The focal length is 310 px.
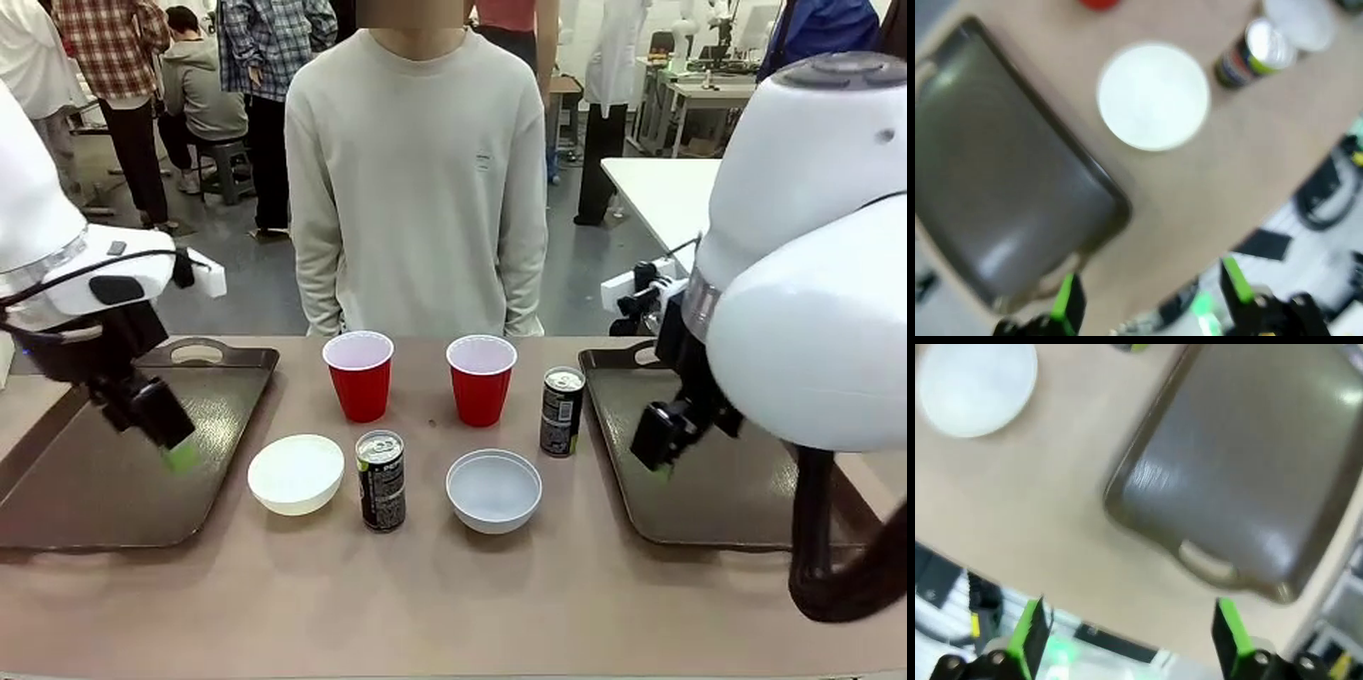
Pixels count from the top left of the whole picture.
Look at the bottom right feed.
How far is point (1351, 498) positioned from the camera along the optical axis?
0.339 metres

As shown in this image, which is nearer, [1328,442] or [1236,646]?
[1236,646]

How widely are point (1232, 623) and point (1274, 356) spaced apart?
1.061 ft

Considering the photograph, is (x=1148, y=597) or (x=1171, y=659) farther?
(x=1171, y=659)

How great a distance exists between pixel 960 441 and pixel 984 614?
10.87 inches

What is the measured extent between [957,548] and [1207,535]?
0.907ft

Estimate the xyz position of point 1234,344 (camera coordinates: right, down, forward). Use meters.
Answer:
(0.108, -0.187, 0.295)

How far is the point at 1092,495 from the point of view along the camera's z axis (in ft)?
1.003

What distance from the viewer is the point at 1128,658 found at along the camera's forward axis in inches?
19.98

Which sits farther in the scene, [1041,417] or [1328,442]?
[1328,442]

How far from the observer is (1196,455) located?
0.312m

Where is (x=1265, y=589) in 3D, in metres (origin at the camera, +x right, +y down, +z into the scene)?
(0.160, 0.095, 0.353)

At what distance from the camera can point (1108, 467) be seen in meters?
0.303

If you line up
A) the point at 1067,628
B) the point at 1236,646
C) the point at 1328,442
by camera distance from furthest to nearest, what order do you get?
the point at 1067,628, the point at 1328,442, the point at 1236,646

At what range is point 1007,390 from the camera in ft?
0.872

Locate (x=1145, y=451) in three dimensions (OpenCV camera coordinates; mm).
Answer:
(6, -61, 301)

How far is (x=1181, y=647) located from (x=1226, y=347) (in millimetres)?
364

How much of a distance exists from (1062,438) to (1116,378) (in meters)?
0.080

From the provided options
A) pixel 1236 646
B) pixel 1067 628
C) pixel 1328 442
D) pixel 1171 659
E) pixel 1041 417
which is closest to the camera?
pixel 1236 646

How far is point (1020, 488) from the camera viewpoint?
0.290 metres

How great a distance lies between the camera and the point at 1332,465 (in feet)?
1.139

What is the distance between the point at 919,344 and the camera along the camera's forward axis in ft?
0.767

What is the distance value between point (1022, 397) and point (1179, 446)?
0.527ft
